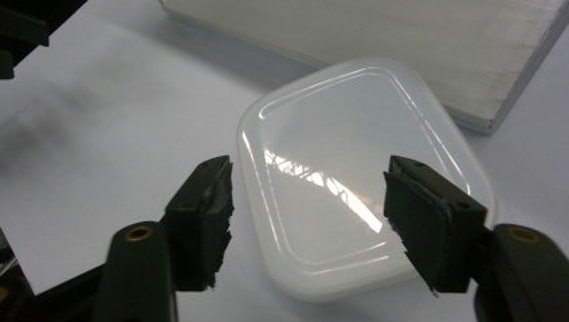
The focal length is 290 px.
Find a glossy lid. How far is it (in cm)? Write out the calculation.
Pixel: (360, 113)
Endpoints: (315, 74), (401, 280)
Size in the image = sqrt((401 - 315)^2 + (280 - 74)^2) = 223 px
Physical size ≈ 12.5 cm
Depth = focal length * physical size / size in the image = 290 * 12.5 / 223 = 16.3 cm
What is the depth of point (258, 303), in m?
0.20
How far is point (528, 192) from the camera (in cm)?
18.3
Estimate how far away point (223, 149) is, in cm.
26.5
